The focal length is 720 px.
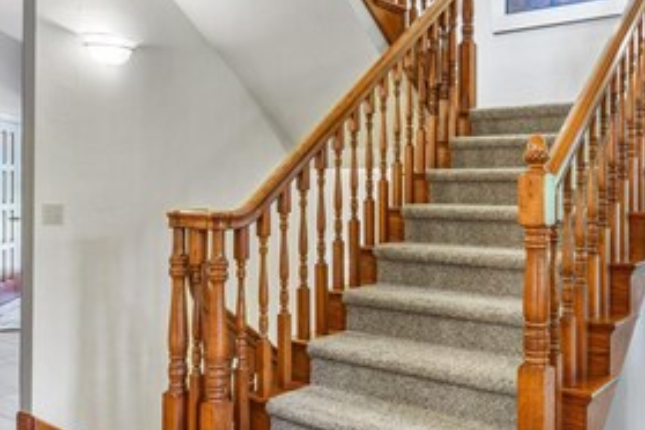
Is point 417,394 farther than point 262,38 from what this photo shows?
No

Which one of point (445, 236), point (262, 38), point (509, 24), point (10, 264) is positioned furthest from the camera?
point (10, 264)

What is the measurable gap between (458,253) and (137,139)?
2088mm

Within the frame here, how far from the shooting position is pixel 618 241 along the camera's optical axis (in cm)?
273

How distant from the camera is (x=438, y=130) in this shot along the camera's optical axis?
3856 mm

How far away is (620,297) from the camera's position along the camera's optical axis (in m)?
2.63

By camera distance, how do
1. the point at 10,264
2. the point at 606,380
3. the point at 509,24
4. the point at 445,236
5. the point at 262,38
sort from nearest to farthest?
the point at 606,380
the point at 445,236
the point at 262,38
the point at 509,24
the point at 10,264

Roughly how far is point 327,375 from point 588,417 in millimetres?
1096

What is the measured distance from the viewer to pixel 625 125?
275cm

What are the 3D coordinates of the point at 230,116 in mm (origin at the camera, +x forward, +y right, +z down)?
(4508, -554, -613)

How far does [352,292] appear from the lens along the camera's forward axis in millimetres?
3212

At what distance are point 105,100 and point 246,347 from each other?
183 cm

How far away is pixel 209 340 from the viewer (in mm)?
2773

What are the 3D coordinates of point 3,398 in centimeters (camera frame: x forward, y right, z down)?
(482, -193, 111)

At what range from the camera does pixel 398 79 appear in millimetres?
3473

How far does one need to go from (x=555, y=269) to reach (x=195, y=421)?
4.80ft

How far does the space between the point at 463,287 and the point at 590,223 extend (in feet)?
2.36

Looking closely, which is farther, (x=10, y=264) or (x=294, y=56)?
(x=10, y=264)

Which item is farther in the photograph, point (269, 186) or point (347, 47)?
point (347, 47)

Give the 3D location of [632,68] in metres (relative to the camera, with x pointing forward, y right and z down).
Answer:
(2.74, 1.24, -0.59)

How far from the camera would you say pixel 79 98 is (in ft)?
12.9

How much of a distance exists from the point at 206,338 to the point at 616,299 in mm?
1527

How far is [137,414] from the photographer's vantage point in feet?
14.2
